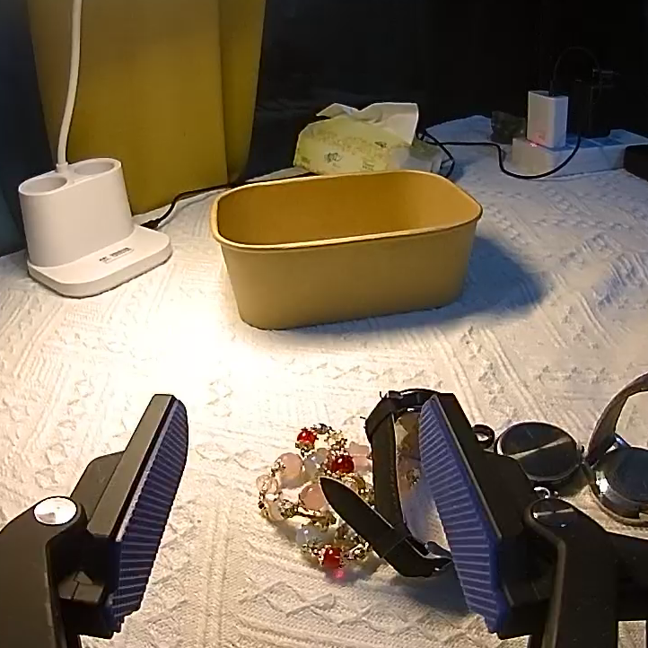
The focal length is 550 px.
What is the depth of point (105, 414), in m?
0.257
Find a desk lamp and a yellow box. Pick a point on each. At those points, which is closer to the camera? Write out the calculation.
Desk lamp: at (87, 246), depth ≈ 40.6 cm
Yellow box: at (311, 250), depth ≈ 29.6 cm
Comparison: 29.6 < 40.6
Closer: yellow box
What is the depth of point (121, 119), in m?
0.467
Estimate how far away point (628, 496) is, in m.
0.175
